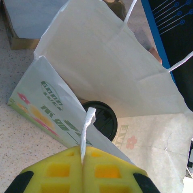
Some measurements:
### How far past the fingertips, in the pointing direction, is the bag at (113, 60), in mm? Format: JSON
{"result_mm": 175}

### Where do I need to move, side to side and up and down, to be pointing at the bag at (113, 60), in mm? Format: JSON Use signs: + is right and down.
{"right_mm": 46, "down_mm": -12}

